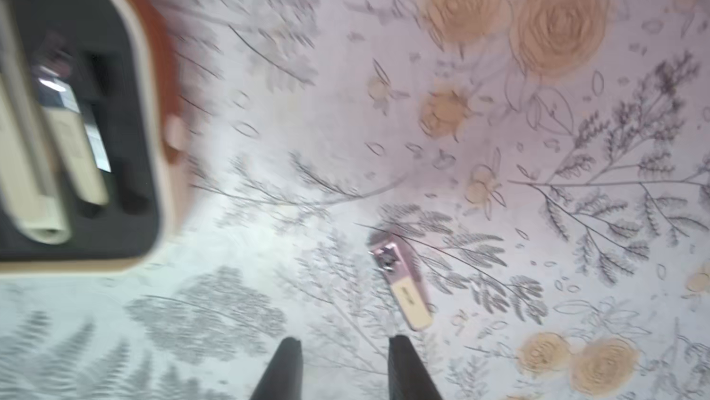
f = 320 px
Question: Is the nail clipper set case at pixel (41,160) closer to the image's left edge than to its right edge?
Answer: yes

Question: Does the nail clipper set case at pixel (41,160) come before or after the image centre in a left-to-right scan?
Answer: before

